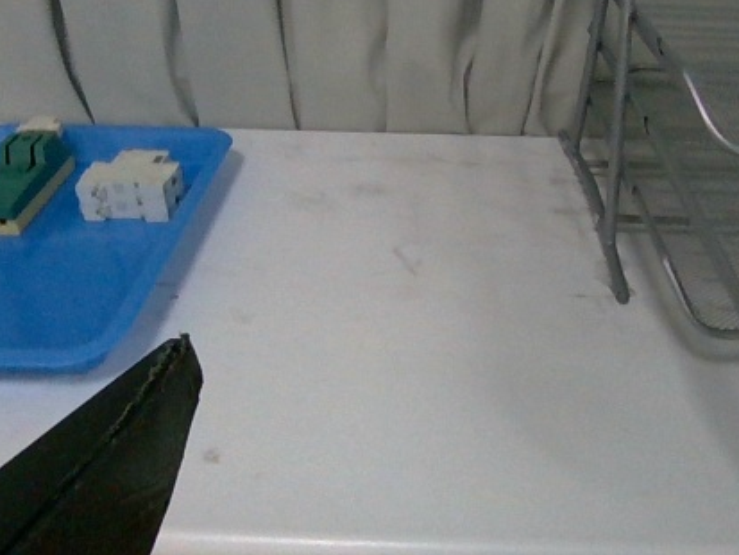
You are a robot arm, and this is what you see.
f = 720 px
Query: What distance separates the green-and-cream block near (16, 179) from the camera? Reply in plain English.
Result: From the lens, the green-and-cream block near (16, 179) is about 60.5 centimeters away.
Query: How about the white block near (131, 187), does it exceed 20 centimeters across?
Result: no
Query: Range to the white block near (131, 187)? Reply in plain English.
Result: In this image, the depth of the white block near (131, 187) is roughly 59.3 centimeters.
